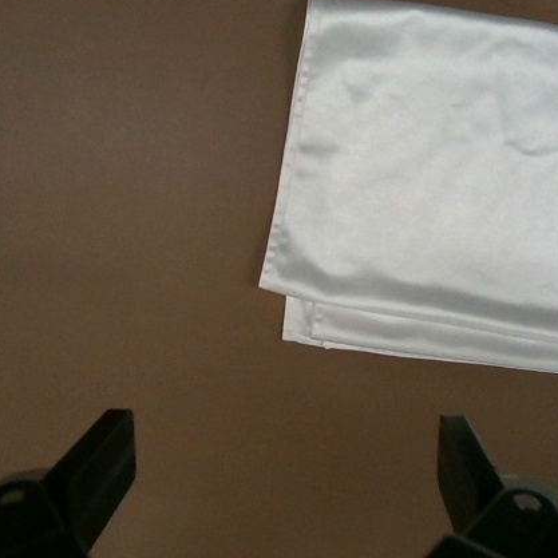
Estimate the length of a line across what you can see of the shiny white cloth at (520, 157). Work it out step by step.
Physical size ≈ 35.9 cm
Opposite edges: (498, 364), (536, 23)
Apparent size = √((536 - 498)² + (364 - 23)²) = 343 px
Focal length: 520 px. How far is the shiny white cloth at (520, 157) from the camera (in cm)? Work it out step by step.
Depth = focal length × physical size / apparent size = 520 × 35.9 / 343 = 54.4 cm
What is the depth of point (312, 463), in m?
0.569
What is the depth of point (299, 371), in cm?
56.0
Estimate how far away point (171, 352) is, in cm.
55.6
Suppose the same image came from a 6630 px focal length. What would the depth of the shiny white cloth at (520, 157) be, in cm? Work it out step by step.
Depth = focal length × physical size / apparent size = 6630 × 35.9 / 343 = 693.9 cm
